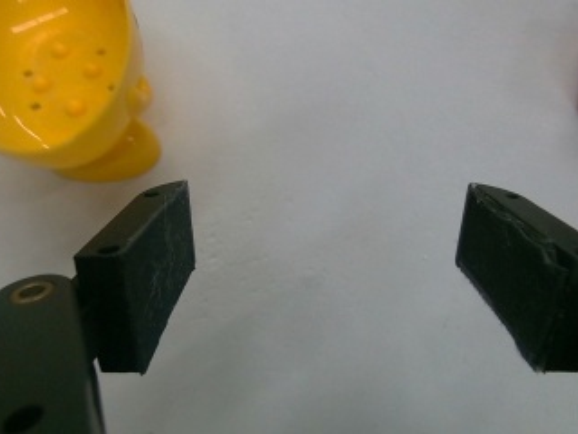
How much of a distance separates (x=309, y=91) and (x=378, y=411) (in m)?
0.152

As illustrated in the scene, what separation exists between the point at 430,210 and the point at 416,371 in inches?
2.76

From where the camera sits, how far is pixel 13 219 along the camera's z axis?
6.50 inches

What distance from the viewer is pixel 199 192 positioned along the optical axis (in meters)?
0.174

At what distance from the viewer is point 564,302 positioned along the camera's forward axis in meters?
0.071

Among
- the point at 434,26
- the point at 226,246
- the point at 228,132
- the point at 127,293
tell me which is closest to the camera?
the point at 127,293

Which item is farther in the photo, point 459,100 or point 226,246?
point 459,100

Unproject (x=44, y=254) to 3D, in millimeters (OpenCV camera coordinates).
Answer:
(-98, 15, 159)

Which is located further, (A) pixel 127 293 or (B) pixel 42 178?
(B) pixel 42 178

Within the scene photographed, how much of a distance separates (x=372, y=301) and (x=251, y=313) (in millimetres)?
48

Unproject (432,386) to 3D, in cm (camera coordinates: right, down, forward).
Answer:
(5.2, 6.2, 14.1)

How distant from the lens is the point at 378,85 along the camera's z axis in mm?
209

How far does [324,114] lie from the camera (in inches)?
7.79

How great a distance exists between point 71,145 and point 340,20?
17.6 centimetres

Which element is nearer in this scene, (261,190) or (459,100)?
(261,190)

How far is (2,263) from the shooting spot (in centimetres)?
15.6

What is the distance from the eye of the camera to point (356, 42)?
0.224m

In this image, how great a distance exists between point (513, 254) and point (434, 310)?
77 mm

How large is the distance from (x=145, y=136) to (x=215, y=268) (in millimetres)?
67

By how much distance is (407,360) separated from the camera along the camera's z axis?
144 millimetres

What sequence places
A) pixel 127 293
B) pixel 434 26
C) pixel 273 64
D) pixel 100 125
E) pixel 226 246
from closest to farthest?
pixel 127 293, pixel 100 125, pixel 226 246, pixel 273 64, pixel 434 26

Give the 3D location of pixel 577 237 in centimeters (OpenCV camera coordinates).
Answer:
(5.7, 0.4, 7.6)

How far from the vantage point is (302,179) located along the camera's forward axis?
0.180m
